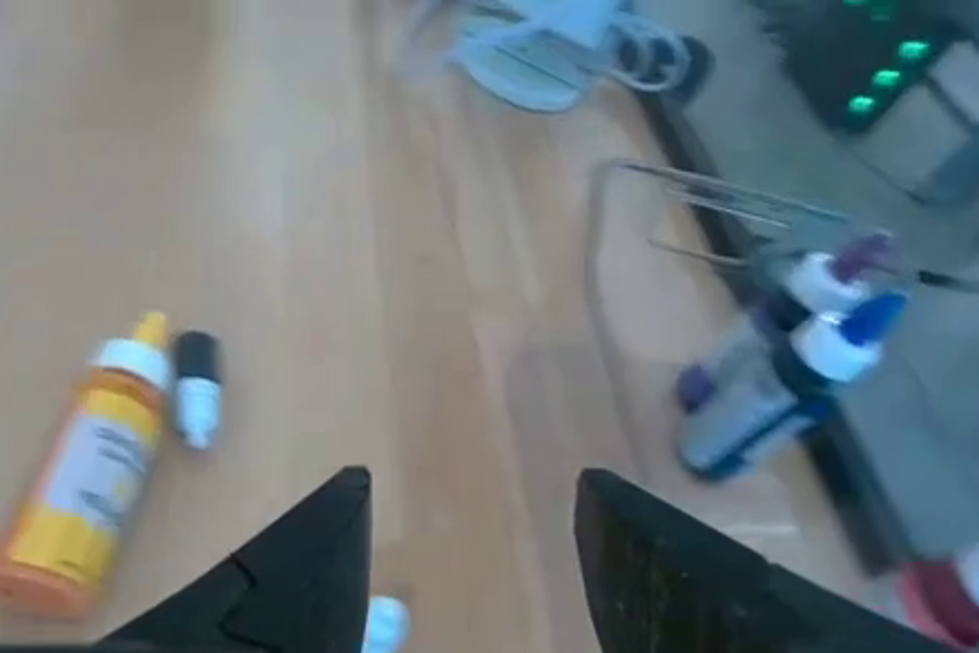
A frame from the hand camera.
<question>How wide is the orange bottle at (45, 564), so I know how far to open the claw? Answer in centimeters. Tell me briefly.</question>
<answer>The width across the orange bottle at (45, 564) works out to 3.0 centimeters.</answer>
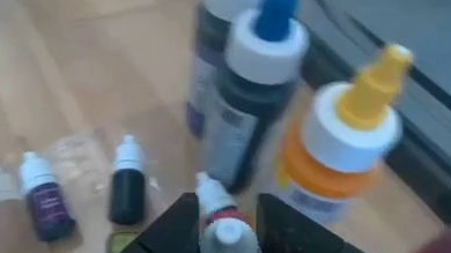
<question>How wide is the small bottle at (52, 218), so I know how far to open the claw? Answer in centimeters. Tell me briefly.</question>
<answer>The width across the small bottle at (52, 218) works out to 1.7 centimeters.</answer>
